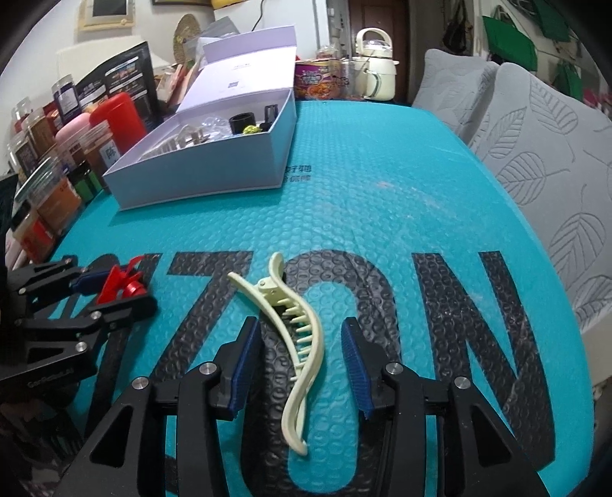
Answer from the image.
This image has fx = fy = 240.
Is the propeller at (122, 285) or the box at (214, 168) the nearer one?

The propeller.

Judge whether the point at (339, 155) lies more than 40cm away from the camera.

No.

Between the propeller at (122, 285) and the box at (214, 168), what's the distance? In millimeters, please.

133mm.

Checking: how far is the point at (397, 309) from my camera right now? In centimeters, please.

13.1cm.

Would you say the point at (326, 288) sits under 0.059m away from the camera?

No.

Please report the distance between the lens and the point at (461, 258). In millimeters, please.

147mm.

